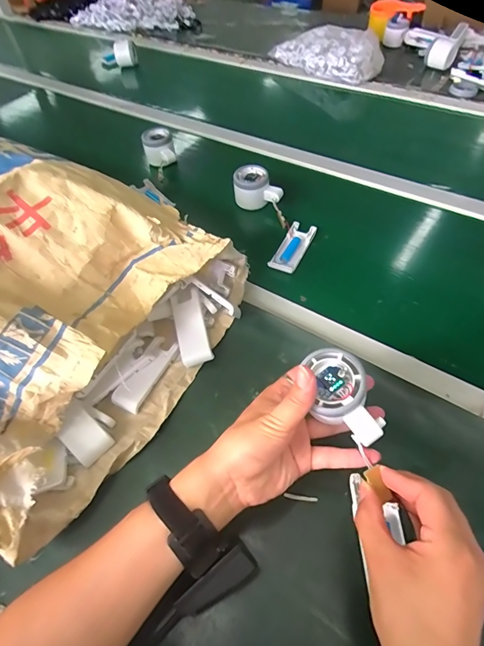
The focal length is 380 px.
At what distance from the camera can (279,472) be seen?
33.2 centimetres

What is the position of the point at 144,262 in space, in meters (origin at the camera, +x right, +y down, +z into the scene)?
(-0.111, -0.069, 0.439)

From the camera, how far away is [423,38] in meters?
1.060

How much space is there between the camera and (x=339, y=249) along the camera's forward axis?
2.003 ft

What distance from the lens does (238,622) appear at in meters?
0.330

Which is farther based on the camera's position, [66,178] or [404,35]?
[404,35]

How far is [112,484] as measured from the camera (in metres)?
0.410

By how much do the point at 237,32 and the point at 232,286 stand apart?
1.263 m

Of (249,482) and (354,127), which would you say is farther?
(354,127)

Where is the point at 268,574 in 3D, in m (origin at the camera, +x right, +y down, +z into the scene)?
(0.024, 0.228, 0.349)

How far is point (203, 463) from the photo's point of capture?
324mm

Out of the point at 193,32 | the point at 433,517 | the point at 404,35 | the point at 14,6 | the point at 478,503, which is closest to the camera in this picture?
the point at 433,517

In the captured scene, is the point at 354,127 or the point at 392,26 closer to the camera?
the point at 354,127

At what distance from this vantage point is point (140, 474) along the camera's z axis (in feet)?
1.381

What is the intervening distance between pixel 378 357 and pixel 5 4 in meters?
2.114

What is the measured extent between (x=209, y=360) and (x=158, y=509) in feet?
0.627

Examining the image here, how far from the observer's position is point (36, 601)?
0.959 feet

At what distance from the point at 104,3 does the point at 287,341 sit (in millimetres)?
1603

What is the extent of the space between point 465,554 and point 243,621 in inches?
7.79

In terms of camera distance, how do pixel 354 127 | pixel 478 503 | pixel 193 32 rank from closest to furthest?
pixel 478 503 < pixel 354 127 < pixel 193 32

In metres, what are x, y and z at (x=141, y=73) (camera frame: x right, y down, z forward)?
(-0.309, -0.766, 1.178)

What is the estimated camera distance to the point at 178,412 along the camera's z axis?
1.474 ft

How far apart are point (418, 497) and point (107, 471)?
0.293 metres
